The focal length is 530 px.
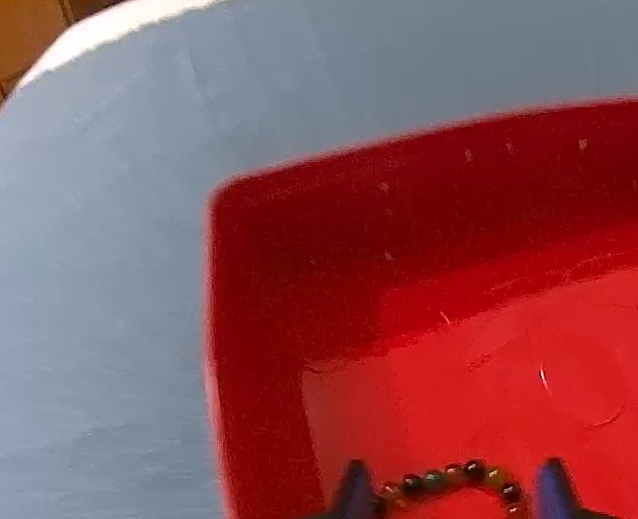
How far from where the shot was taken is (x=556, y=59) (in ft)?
1.30

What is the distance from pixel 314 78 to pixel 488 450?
338mm

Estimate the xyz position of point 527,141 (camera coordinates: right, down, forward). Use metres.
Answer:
(0.092, -0.056, 0.221)

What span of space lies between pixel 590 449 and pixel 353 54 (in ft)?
1.28

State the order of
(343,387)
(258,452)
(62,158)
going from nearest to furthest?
1. (258,452)
2. (343,387)
3. (62,158)

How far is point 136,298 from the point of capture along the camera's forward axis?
27.9 centimetres

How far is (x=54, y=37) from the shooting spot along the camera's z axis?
1634 mm

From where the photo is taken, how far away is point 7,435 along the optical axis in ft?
0.78

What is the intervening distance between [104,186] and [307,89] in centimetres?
17.4

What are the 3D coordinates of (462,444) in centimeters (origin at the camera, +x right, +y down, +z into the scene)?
(5.3, 6.9, 18.1)

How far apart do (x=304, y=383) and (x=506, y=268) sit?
0.356 feet

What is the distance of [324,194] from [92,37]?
748 millimetres

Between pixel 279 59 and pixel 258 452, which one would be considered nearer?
pixel 258 452

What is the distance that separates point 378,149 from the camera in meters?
0.21

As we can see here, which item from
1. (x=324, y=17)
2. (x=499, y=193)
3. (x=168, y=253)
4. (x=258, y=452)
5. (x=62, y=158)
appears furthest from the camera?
(x=324, y=17)

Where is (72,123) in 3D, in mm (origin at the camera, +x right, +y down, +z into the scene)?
(-263, -146, 493)

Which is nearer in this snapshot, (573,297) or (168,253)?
(573,297)

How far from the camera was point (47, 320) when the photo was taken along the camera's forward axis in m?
0.29

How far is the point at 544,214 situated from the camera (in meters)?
0.24

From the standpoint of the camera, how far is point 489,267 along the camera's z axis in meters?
0.24

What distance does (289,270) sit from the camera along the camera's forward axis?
24.1cm

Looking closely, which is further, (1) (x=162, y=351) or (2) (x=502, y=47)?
(2) (x=502, y=47)

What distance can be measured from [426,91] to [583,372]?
0.837 ft
